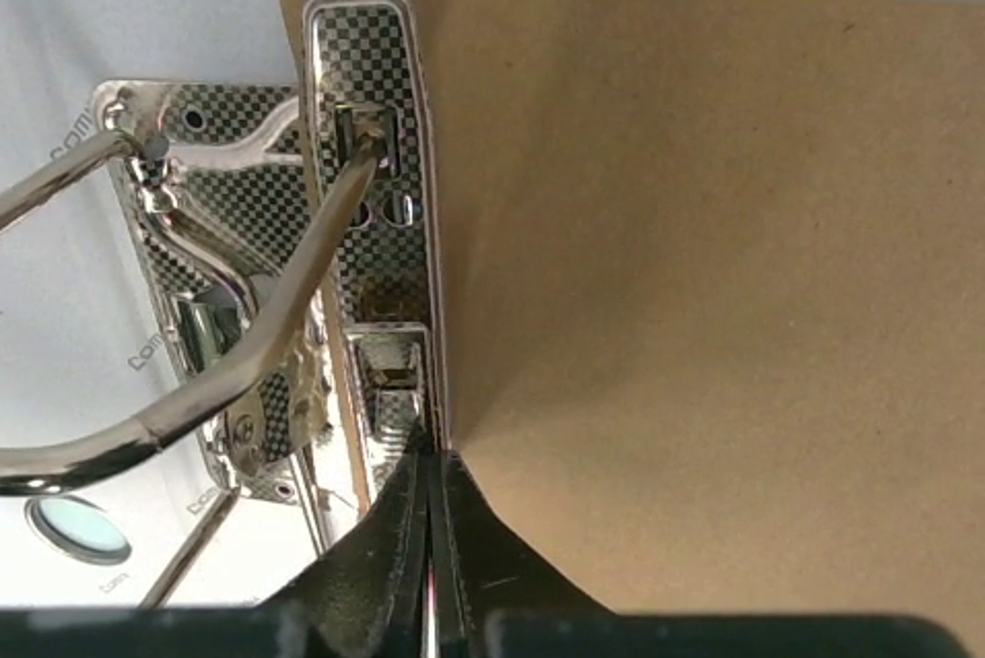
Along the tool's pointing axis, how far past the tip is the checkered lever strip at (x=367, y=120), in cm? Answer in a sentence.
It's 1 cm.

